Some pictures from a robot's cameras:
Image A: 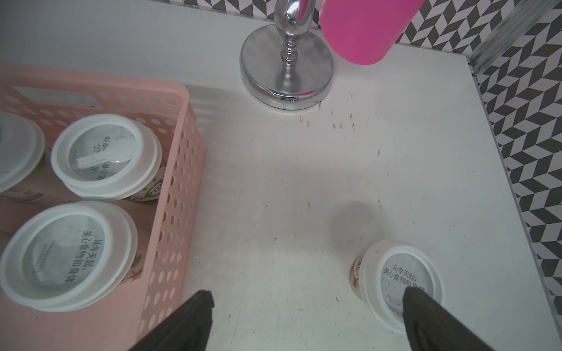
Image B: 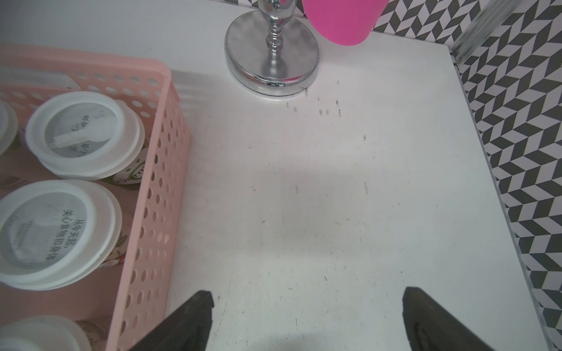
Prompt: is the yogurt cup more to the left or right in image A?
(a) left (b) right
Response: (a)

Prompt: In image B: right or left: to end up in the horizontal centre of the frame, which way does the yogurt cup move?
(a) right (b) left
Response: (a)

